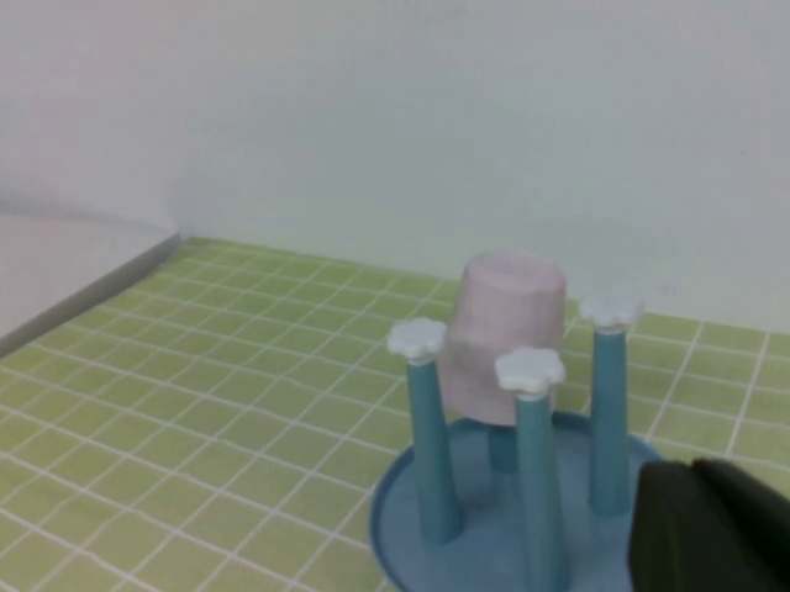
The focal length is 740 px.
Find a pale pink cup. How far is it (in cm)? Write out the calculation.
Location: (511, 296)
Edge pixels: (479, 419), (529, 254)
Apparent size = √((529 − 479)² + (419 − 254)²) = 172 px
Actual size ≈ 10.2 cm
Depth = focal length × actual size / apparent size = 740 × 10.2 / 172 = 43.9 cm
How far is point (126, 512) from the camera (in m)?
0.51
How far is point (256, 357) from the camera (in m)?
0.67
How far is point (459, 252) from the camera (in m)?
0.72
